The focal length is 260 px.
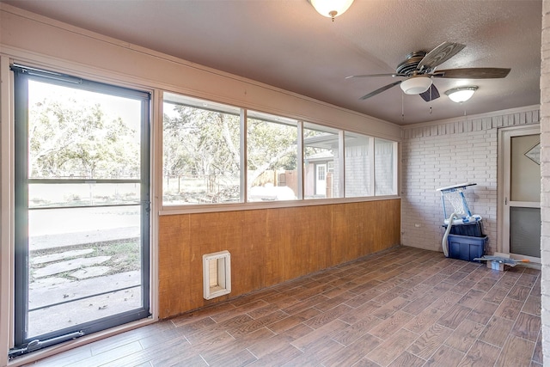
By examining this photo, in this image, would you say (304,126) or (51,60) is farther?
(304,126)

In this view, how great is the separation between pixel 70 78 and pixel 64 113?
0.29 m

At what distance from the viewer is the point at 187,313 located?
8.78 feet

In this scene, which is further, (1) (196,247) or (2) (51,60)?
(1) (196,247)

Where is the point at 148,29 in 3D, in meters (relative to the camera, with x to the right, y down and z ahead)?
(-1.03, -1.25, 2.13)

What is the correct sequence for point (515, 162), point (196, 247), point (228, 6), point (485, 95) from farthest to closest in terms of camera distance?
point (515, 162)
point (485, 95)
point (196, 247)
point (228, 6)

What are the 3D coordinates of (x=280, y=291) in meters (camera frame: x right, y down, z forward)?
(0.07, 1.33, 3.24)

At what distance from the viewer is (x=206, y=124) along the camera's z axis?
293cm

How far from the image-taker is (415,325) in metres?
2.48

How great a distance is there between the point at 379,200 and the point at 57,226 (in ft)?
15.9

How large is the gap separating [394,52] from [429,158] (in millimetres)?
3534

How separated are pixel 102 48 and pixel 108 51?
45 mm

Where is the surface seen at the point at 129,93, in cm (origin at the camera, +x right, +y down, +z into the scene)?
(-134, -83, 242)

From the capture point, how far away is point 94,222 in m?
2.31

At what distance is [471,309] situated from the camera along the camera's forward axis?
2791 mm

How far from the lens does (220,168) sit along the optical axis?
3006 mm

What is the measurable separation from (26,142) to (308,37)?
7.80ft

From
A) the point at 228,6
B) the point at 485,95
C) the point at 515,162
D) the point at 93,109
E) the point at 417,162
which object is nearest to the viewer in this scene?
the point at 228,6

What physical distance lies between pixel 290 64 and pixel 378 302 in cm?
278

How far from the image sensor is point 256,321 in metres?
2.54

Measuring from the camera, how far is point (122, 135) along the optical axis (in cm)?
243

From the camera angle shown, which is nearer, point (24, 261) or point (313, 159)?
point (24, 261)

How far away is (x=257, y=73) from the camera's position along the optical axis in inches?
117
